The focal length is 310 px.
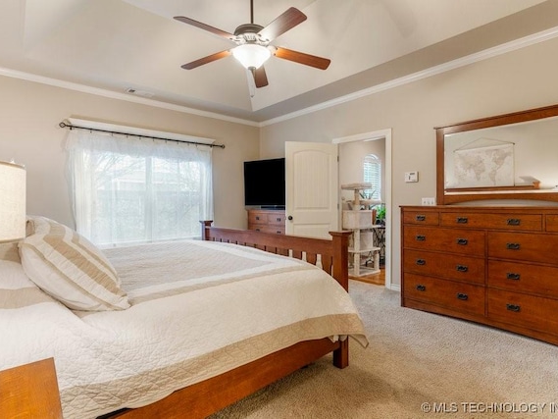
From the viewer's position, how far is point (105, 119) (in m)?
4.03

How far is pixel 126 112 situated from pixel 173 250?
102 inches

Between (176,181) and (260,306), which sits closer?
(260,306)

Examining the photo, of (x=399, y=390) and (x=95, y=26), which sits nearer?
(x=399, y=390)

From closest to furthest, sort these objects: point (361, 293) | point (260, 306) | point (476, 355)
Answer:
point (260, 306)
point (476, 355)
point (361, 293)

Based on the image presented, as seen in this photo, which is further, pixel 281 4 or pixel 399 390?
pixel 281 4

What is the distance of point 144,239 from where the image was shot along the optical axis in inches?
168

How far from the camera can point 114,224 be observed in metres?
4.01

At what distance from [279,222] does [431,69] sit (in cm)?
283

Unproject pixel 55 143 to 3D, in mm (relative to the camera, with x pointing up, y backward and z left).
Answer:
(777, -3688, 2643)

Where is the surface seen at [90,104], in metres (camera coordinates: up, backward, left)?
(1.32, -3.92, 2.37)

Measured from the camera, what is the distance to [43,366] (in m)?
0.80

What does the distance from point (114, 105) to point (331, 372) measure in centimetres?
409

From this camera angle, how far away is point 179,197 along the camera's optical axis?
4620 millimetres

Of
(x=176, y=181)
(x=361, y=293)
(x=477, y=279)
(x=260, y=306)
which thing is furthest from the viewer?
(x=176, y=181)

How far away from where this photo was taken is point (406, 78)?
3581mm

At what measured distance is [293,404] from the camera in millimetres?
1686

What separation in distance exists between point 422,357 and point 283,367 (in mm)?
1129

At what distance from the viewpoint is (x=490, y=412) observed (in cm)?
162

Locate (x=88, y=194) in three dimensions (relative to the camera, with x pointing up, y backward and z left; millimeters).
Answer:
(180, -3813, 2331)

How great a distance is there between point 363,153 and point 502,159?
10.5 ft

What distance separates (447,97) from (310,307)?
9.39 ft

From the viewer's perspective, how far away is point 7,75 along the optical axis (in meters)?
3.41
